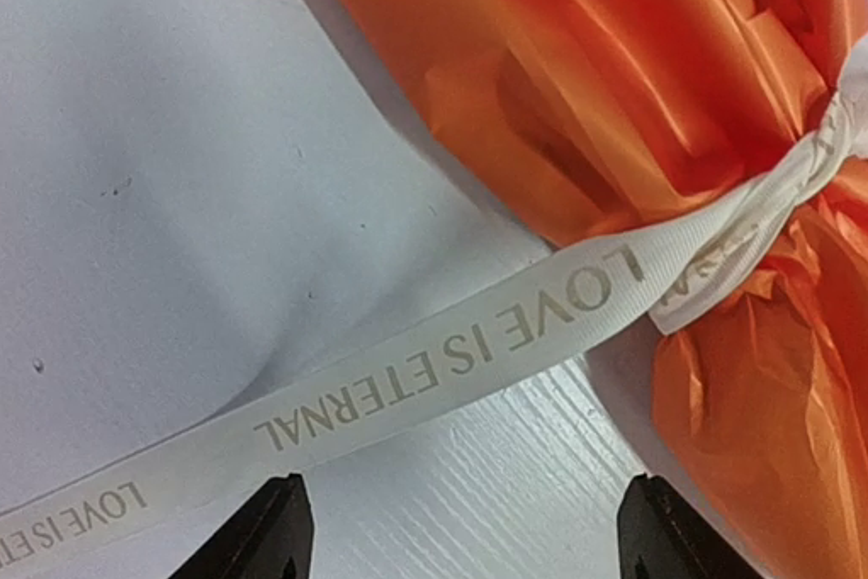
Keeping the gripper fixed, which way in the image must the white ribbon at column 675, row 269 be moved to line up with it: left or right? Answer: left
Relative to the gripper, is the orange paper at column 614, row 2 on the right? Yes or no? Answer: yes
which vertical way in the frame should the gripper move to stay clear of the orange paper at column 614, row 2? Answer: down
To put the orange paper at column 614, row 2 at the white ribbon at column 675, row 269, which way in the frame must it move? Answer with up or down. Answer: down
